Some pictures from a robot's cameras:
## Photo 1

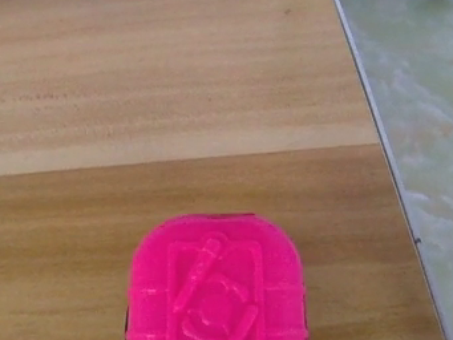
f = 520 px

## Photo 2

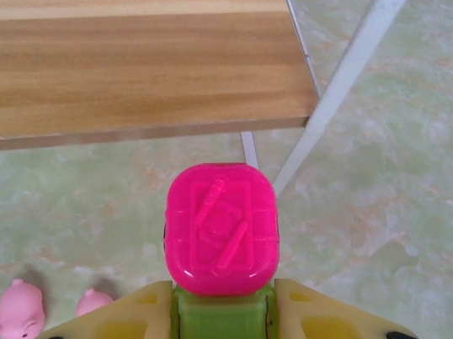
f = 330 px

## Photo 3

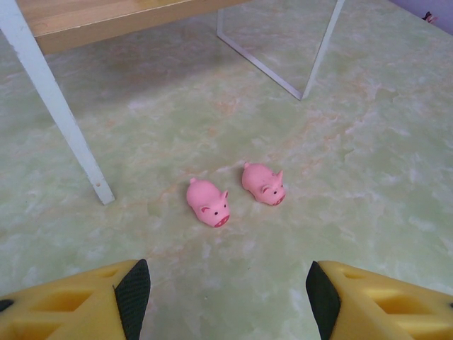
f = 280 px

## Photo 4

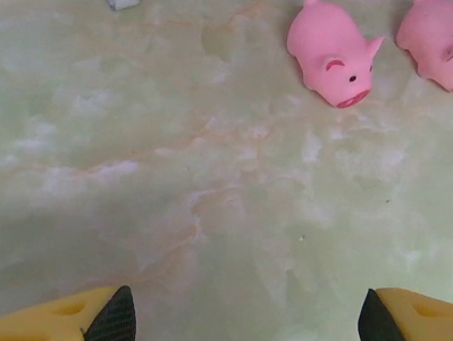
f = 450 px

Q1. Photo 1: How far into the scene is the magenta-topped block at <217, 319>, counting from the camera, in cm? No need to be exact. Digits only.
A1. 7

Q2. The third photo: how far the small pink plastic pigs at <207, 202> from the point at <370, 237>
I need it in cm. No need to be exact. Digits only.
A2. 16

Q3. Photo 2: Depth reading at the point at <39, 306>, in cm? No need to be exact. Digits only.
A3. 25

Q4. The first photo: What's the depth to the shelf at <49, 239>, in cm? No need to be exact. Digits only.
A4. 15

